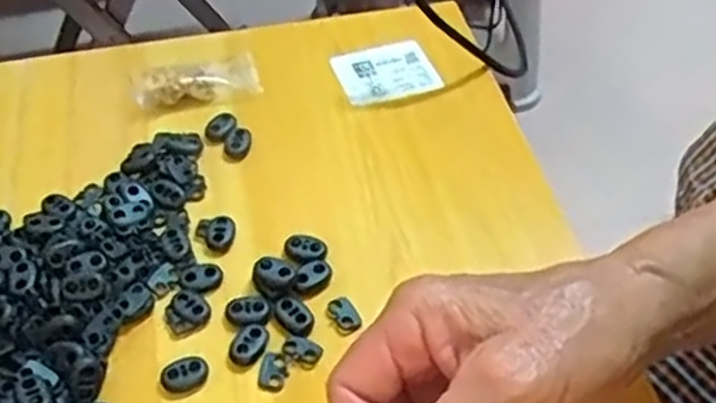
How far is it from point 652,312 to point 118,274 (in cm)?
24.2

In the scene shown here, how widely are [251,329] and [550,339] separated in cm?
15.0

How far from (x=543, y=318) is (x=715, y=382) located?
146 mm

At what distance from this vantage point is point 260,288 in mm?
397

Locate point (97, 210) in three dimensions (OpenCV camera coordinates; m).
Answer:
(-0.141, 0.005, 0.426)

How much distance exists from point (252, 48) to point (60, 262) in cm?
20.0

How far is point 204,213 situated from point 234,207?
16 millimetres

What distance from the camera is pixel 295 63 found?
1.715ft

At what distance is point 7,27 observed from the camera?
1376 mm

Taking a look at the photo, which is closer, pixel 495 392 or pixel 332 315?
pixel 495 392

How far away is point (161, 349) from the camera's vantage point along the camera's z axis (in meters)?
0.380

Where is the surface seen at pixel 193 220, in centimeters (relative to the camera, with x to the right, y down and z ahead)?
(-8.8, 1.0, 42.9)

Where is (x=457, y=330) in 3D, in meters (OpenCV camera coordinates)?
(0.035, 0.045, 0.295)

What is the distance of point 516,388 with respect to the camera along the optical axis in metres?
0.274

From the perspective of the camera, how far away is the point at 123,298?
1.262 feet

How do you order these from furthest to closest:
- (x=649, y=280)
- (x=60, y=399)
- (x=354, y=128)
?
(x=354, y=128)
(x=60, y=399)
(x=649, y=280)

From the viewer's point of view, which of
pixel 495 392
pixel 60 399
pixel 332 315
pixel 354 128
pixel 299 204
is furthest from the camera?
pixel 354 128

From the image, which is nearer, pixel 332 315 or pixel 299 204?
pixel 332 315

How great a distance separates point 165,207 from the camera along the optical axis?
42.9 cm

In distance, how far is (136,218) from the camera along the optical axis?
41.4cm

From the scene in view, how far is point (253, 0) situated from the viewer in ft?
5.018

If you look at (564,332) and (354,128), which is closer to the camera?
(564,332)

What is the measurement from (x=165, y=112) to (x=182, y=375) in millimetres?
181
